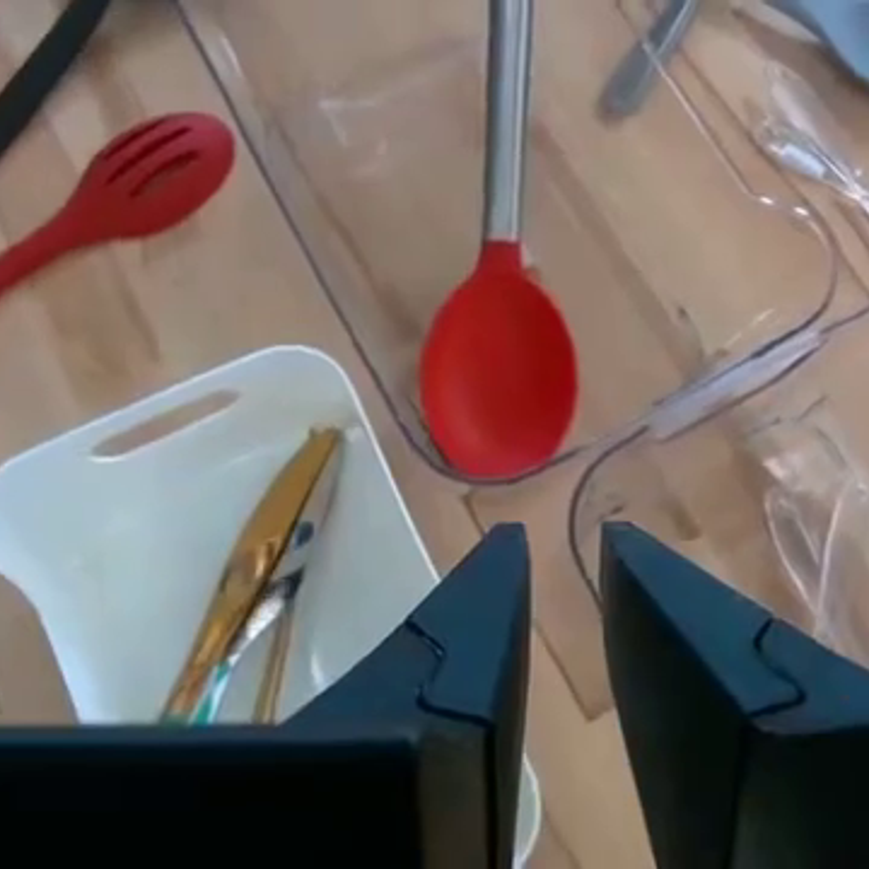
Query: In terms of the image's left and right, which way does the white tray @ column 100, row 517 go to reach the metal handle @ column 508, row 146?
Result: Right.
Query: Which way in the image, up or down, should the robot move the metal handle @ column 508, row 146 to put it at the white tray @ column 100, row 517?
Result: Down.
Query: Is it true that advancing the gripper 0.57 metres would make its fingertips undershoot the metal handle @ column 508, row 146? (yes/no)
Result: No.
